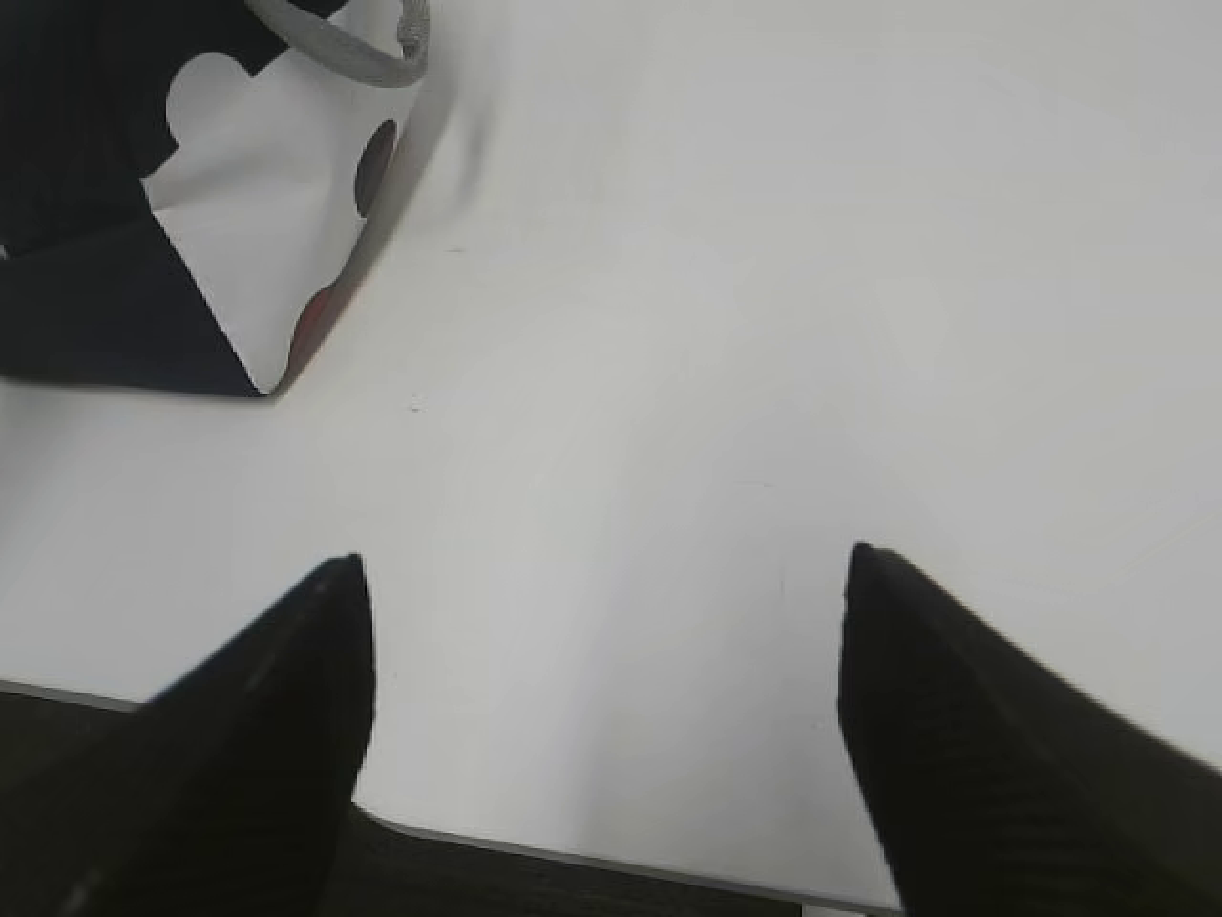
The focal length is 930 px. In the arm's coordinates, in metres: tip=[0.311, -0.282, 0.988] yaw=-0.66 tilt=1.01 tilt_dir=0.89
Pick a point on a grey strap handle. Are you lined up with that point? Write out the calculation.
Grey strap handle: at (325, 42)
Spot straight below the gripper: (575, 880)
Error right in the image ≈ -0.100 m
Error up in the image ≈ 0.283 m
Image right, in the arm's axes = (cos(yaw), sin(yaw)) = (cos(-0.66), sin(-0.66)) = (0.790, -0.613)
Image up, in the arm's axes = (-sin(yaw), cos(yaw)) = (0.613, 0.790)
Move = error right * image right + error up * image up = -0.100 * (0.790, -0.613) + 0.283 * (0.613, 0.790) = (0.094, 0.285) m
New position = tip + move = (0.311, -0.282) + (0.094, 0.285) = (0.405, 0.003) m
Length of the move = sqrt(0.094^2 + 0.285^2) = 0.300 m
Lined up (within 0.02 m)? 0.300 >= 0.02, so no
